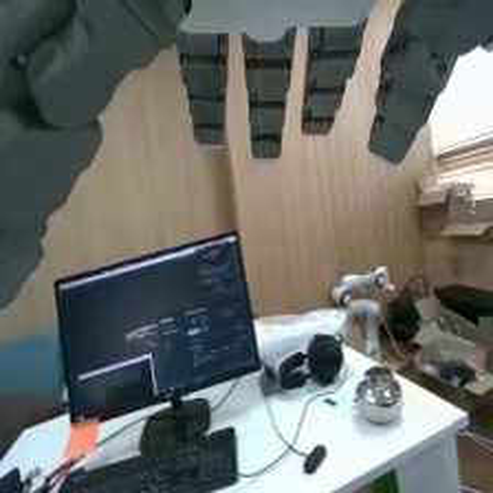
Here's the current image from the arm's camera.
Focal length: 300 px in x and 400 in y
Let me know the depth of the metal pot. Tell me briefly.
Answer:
It's 73.8 cm away.
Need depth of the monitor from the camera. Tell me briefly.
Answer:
It's about 86.1 cm away.
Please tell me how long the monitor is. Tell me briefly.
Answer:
Estimated 53.6 cm.
